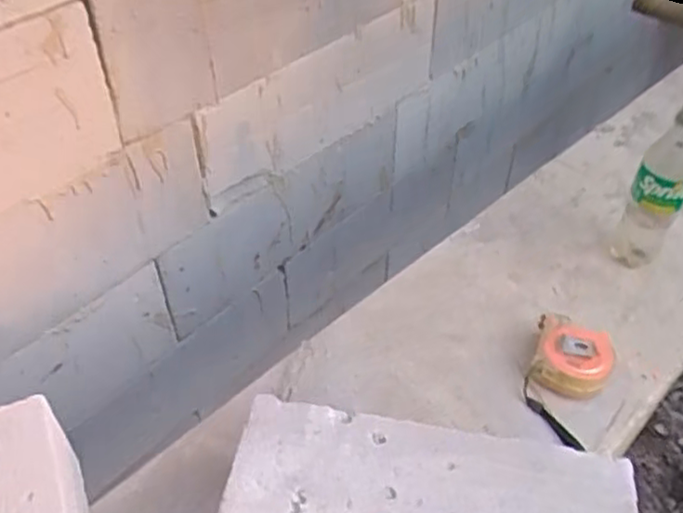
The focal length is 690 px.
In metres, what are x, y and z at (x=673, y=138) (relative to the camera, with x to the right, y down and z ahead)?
(0.385, -0.138, 0.794)

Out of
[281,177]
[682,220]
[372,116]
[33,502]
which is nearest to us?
[33,502]

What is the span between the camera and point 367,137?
145.2 cm

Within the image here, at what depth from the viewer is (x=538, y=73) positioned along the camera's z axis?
7.198ft

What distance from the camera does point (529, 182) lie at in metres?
0.99

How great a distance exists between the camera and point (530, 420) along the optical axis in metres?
0.69

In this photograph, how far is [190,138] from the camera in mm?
1052

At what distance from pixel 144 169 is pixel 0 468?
0.58m

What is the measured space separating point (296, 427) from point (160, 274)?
0.63 metres

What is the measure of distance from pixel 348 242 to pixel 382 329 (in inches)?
31.83

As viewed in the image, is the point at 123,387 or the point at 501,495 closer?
the point at 501,495

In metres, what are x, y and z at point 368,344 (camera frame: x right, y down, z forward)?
(0.029, 0.095, 0.747)

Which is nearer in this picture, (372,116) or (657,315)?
(657,315)

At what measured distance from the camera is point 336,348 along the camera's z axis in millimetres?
740

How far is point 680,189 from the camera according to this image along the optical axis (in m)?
0.78

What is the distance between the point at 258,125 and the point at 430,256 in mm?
453

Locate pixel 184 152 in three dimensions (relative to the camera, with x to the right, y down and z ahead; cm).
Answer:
(-23.8, -15.7, 106.1)

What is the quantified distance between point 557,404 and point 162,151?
662 mm

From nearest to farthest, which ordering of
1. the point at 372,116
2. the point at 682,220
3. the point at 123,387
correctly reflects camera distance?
the point at 682,220, the point at 123,387, the point at 372,116

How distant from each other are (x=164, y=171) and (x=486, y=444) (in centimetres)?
69.2

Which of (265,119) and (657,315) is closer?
(657,315)

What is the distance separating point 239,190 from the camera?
47.30 inches

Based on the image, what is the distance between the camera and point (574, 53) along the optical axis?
2.34 m
